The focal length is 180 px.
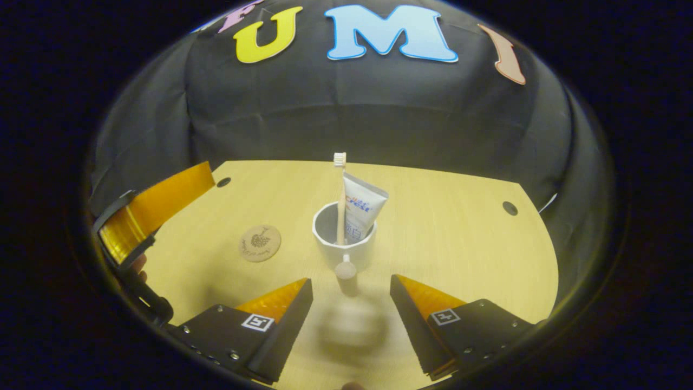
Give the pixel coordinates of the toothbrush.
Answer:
(341, 197)

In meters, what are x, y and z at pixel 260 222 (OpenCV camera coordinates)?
(-0.191, 0.056, 0.343)

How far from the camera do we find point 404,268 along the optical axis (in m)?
0.25

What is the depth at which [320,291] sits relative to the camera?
227 mm

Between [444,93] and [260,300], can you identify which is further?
[444,93]

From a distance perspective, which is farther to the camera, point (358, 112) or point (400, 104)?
point (358, 112)

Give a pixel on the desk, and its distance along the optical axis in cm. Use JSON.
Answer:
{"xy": [450, 238], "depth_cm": 28.1}

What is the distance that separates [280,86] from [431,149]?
1.726 ft

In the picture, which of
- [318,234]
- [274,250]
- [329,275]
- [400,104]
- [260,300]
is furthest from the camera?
[400,104]

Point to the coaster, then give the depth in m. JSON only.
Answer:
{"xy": [261, 243], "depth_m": 0.296}

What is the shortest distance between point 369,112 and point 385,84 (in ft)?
0.35

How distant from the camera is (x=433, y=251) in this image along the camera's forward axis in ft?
0.87

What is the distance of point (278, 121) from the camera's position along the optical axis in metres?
0.51

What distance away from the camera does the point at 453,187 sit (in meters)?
0.40

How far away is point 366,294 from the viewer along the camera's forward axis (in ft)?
0.72

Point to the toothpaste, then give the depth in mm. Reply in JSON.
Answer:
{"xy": [359, 208], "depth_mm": 165}

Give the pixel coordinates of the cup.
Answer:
[344, 242]

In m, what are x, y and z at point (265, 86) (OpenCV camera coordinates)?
(-0.283, -0.437, 0.423)

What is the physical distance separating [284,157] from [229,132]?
0.30 metres

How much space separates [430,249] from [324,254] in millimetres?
184

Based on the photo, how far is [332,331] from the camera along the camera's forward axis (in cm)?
17.2

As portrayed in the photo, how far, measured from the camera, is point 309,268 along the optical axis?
0.26 meters
